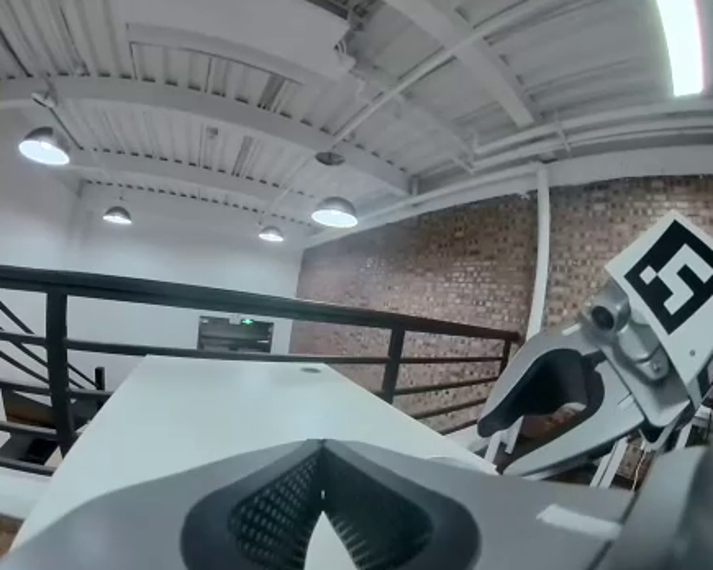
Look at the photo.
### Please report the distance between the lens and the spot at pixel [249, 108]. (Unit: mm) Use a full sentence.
From the lens, the spot at pixel [249, 108] is about 2358 mm away.

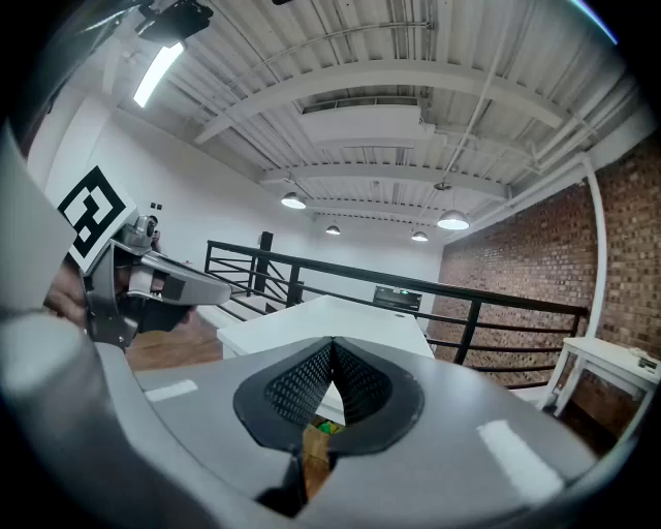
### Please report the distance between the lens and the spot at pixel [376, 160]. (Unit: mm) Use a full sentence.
From the lens, the spot at pixel [376, 160] is about 2753 mm away.

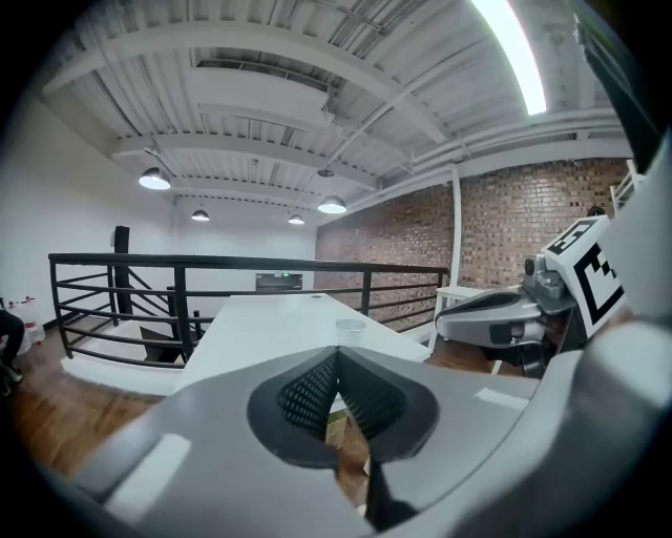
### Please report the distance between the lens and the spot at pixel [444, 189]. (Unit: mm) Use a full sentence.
From the lens, the spot at pixel [444, 189] is about 2206 mm away.

